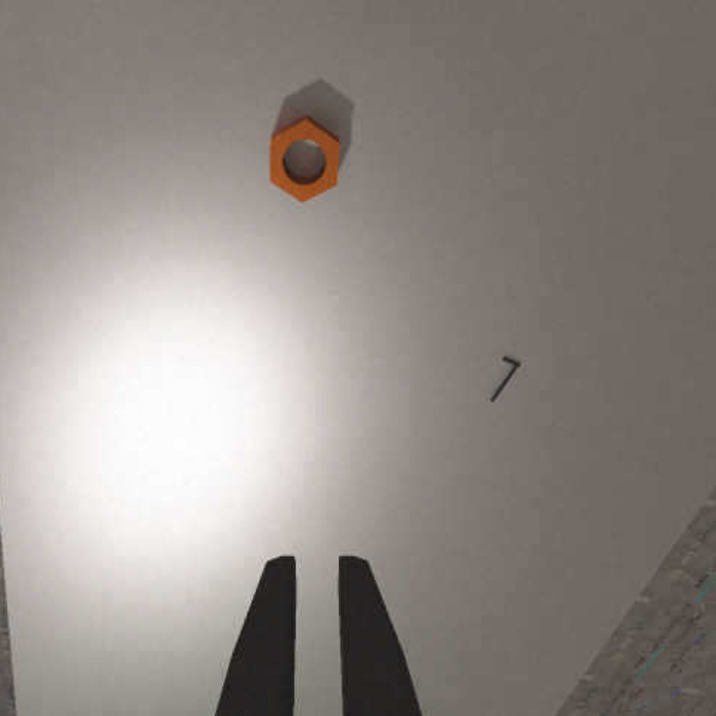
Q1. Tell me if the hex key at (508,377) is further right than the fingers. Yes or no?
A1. Yes

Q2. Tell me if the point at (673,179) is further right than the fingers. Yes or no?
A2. Yes

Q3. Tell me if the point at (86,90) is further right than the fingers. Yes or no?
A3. No

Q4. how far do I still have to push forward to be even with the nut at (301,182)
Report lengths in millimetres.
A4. Approx. 301 mm.

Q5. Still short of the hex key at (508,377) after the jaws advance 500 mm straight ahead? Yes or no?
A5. No

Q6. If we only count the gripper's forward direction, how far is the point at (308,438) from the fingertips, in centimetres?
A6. I'd say 29.0 cm.

